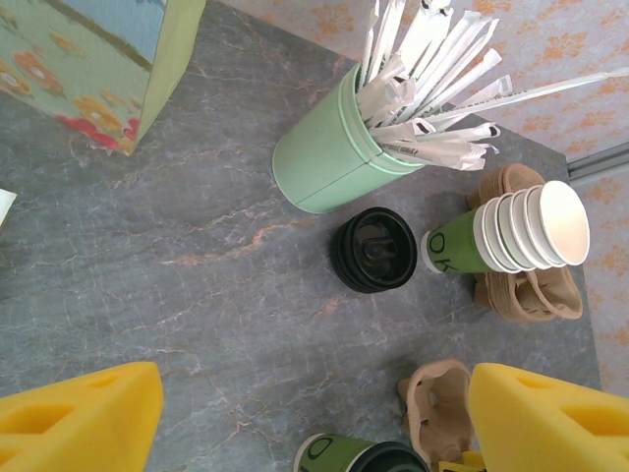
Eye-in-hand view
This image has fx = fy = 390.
Operator: left or right to line up w/ the floral paper bag at (x=99, y=64)?
Robot: left
Operator: After going 8.9 centimeters forward, am I still short of the floral paper bag at (x=99, y=64)? True or false?
Robot: True
